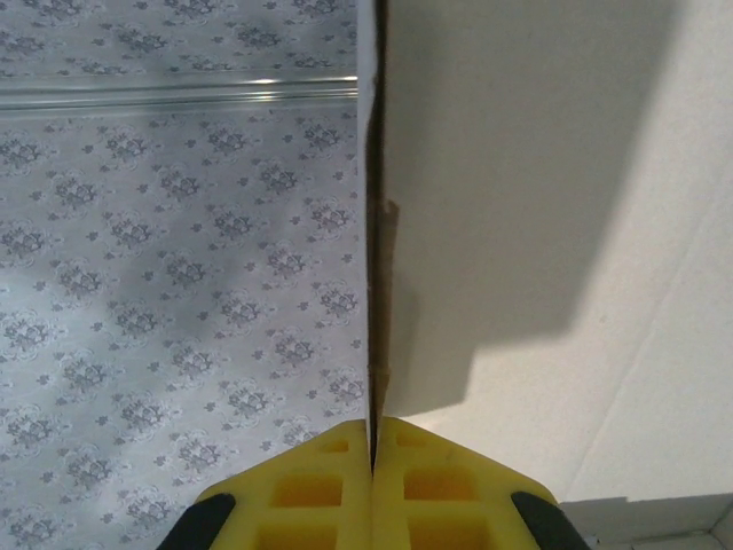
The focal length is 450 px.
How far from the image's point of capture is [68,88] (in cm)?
56.3

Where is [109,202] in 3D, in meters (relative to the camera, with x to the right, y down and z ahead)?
(-0.336, -0.095, 0.577)

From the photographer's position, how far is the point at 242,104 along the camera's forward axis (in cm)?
61.2

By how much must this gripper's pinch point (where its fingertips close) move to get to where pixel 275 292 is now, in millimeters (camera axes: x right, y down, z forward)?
(-124, -13, 501)

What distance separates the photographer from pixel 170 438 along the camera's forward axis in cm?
55.5

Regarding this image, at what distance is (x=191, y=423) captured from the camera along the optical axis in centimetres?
56.1

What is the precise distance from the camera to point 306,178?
0.618 metres

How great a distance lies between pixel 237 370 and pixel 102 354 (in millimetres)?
167

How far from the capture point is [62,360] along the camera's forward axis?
0.549 meters

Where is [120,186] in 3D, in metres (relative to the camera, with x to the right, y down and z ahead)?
(-0.324, -0.117, 0.581)

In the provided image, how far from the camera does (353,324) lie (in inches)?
23.78

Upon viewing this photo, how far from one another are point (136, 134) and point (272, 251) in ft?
0.778

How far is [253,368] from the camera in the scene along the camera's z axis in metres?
0.579

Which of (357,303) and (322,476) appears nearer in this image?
(322,476)

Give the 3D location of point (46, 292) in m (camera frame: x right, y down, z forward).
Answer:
(-0.403, 0.022, 0.555)

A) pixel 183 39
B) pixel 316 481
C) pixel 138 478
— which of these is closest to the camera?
pixel 316 481

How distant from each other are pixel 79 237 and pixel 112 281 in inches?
2.78

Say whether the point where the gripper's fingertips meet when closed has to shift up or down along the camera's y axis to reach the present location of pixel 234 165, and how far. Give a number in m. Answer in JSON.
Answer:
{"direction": "up", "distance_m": 0.184}

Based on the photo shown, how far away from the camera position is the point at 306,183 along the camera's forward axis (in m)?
0.617

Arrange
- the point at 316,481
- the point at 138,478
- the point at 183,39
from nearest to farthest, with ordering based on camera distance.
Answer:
the point at 316,481
the point at 183,39
the point at 138,478

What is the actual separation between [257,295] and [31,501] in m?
0.356

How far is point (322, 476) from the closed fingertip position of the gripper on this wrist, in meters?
0.022

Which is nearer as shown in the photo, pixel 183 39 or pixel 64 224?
pixel 183 39

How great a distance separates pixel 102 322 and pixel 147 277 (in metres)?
0.077

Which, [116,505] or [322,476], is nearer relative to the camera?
[322,476]

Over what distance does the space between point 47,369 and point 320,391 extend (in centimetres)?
33.7

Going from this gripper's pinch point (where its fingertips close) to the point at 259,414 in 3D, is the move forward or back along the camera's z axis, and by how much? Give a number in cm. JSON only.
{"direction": "forward", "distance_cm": 48.0}
